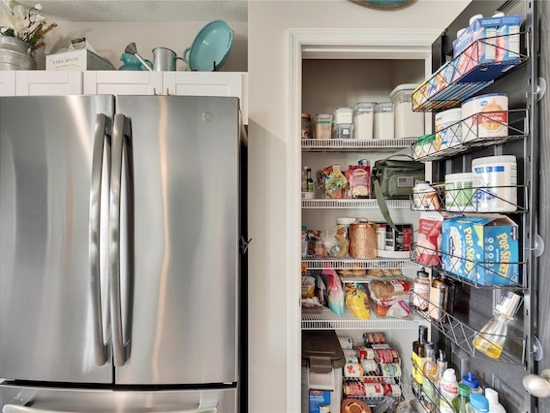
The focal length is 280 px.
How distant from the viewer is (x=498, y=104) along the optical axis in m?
0.79

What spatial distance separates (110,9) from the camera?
1566mm

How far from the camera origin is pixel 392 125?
1.41 m

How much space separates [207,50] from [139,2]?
0.49m

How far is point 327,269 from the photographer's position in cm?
144

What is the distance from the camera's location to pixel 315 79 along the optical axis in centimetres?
167

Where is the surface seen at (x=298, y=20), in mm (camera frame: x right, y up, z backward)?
(101, 810, -1216)

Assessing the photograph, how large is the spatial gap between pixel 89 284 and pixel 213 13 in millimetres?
1594

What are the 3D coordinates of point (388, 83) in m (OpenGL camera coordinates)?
(0.69, 0.74, -1.70)

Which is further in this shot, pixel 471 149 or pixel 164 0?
pixel 164 0

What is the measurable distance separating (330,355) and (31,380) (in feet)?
4.02

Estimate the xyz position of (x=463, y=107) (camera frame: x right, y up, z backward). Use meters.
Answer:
(0.58, 0.31, -0.88)

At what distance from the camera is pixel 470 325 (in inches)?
39.5

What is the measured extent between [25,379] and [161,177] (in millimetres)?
836

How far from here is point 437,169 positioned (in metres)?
1.18

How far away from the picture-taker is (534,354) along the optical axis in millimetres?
740

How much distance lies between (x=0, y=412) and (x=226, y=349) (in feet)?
2.61

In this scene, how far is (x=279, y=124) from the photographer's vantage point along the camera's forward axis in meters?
1.23

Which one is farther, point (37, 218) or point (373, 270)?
point (373, 270)

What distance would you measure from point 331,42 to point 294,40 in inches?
6.5

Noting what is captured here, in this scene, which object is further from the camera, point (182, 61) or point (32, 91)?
point (182, 61)

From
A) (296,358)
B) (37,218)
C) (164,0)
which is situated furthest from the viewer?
(164,0)

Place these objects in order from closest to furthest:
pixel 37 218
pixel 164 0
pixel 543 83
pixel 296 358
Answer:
pixel 543 83 → pixel 37 218 → pixel 296 358 → pixel 164 0
